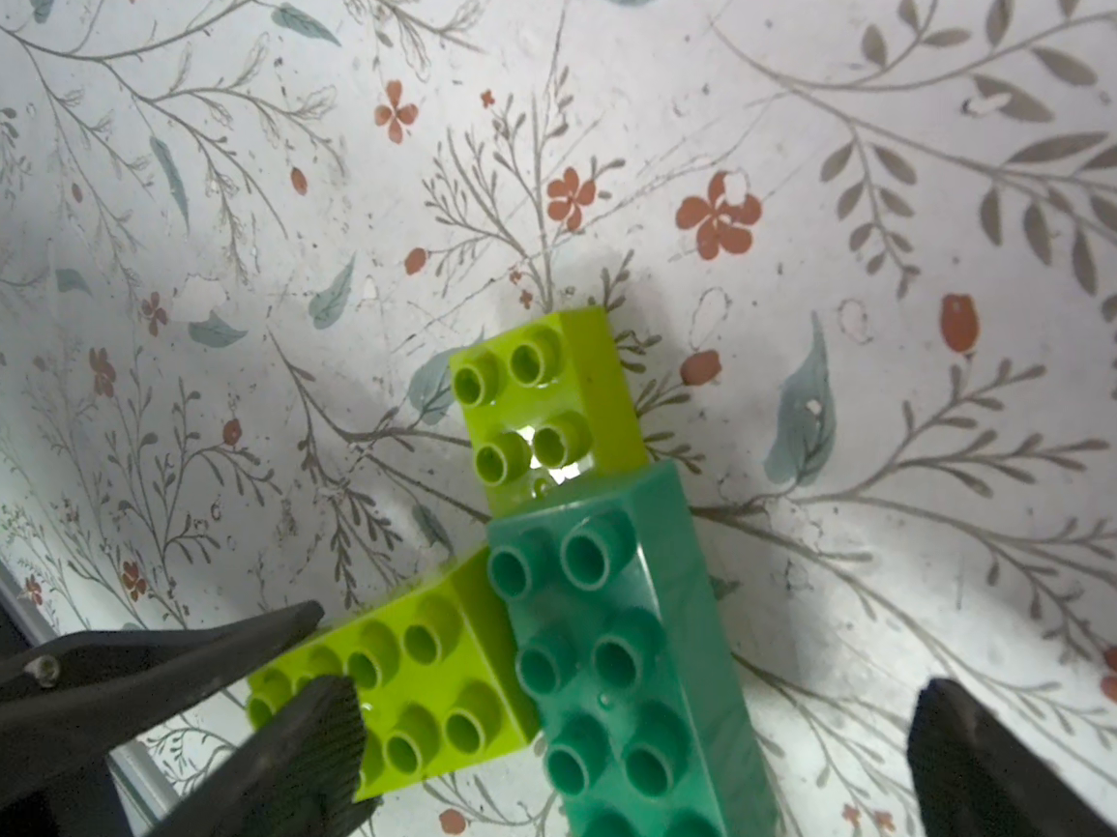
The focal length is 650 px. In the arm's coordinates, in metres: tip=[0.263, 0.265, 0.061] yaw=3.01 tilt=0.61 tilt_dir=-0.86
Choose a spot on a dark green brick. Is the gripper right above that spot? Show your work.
Dark green brick: at (629, 687)
Where the gripper would land: (678, 672)
Error right in the picture ≈ -0.008 m
Error up in the picture ≈ -0.003 m
Picture right, in the arm's axes = (cos(yaw), sin(yaw)) = (cos(3.01), sin(3.01)) = (-0.991, 0.131)
Picture up, in the arm's axes = (-sin(yaw), cos(yaw)) = (-0.131, -0.991)
Move = error right * picture right + error up * picture up = -0.008 * (-0.991, 0.131) + (-0.003) * (-0.131, -0.991) = (0.008, 0.002) m
New position = tip + move = (0.263, 0.265) + (0.008, 0.002) = (0.271, 0.267) m
Length of the move = sqrt(0.008^2 + 0.002^2) = 0.008 m
Lined up (within 0.02 m)? 0.008 < 0.02, so yes
